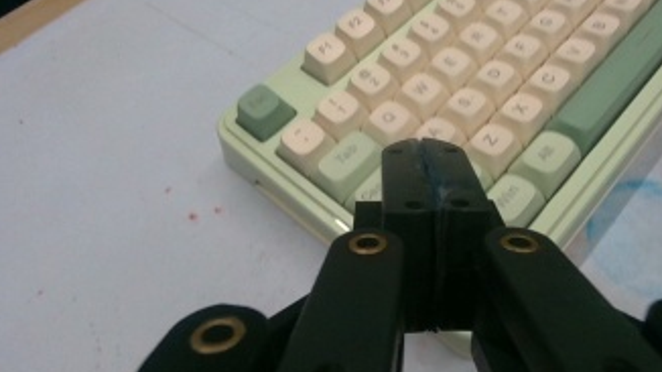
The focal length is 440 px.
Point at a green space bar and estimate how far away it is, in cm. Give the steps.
Position in the image: (593, 106)
Opposite edges: (626, 37), (659, 64)
Size in pixels = sqrt((659 - 626)^2 + (64 - 37)^2) = 43 px
Physical size: about 1.7 cm
Distance from the camera = focal length * physical size / size in pixels = 440 * 1.7 / 43 = 17.4 cm
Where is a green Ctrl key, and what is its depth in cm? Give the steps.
Position in the image: (265, 112)
Opposite edges: (245, 129), (276, 97)
Size in pixels = sqrt((276 - 245)^2 + (129 - 97)^2) = 45 px
Physical size: about 1.8 cm
Distance from the camera = focal length * physical size / size in pixels = 440 * 1.8 / 45 = 17.6 cm
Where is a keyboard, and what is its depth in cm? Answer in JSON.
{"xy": [526, 59], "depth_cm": 17.8}
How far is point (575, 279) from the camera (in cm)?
6.8
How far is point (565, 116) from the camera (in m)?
0.161
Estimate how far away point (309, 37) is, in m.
0.256
